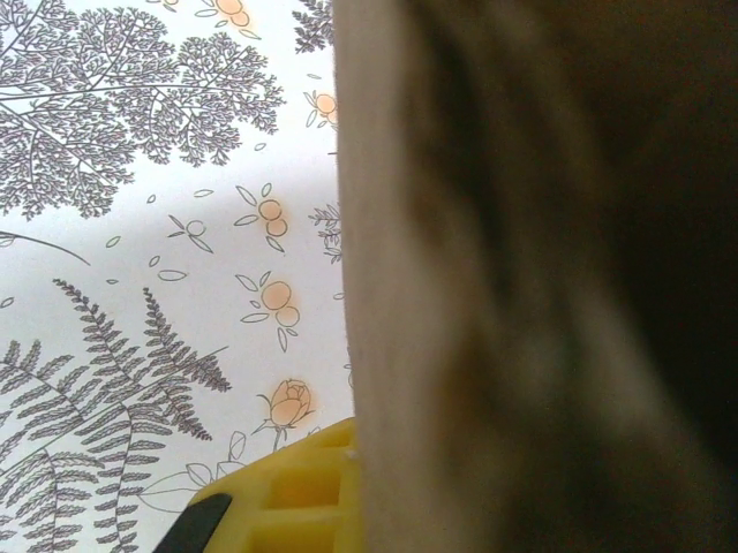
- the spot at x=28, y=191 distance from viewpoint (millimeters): 156
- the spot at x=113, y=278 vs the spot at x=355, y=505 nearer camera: spot at x=355, y=505
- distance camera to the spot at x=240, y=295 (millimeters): 182
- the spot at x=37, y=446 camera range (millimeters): 146
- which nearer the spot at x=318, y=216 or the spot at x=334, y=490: spot at x=334, y=490
